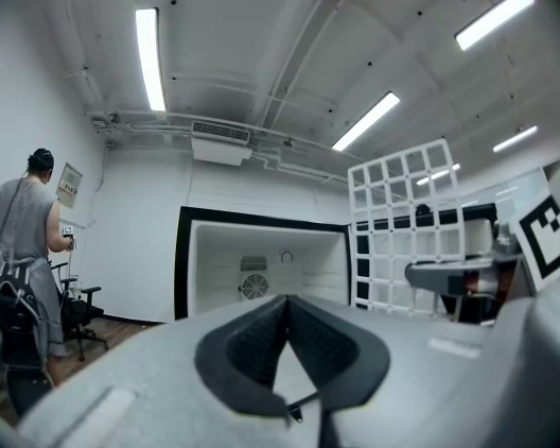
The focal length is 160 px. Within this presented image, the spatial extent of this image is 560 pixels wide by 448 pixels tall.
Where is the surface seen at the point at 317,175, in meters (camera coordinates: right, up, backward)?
(0.782, 0.999, -3.183)

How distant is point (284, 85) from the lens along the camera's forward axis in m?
1.818

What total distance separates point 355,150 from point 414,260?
4109 millimetres

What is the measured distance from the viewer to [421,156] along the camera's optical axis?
3.290 metres

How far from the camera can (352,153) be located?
3.583 metres

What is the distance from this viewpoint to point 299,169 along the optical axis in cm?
287.5

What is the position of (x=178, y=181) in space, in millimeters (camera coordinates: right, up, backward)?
(-1784, 750, -2481)

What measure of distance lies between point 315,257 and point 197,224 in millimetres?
377

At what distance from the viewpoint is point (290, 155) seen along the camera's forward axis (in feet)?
9.915

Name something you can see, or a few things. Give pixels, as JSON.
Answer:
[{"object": "person", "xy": [24, 257]}]

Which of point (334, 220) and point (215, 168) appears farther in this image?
point (334, 220)

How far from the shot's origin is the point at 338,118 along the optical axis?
2535 millimetres

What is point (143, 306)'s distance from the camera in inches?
76.18

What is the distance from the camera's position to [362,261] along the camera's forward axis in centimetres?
37.5

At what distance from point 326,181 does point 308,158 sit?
0.614 metres

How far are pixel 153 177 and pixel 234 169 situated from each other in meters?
1.508

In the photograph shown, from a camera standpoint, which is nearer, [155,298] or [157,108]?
[157,108]

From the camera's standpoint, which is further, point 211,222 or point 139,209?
point 139,209
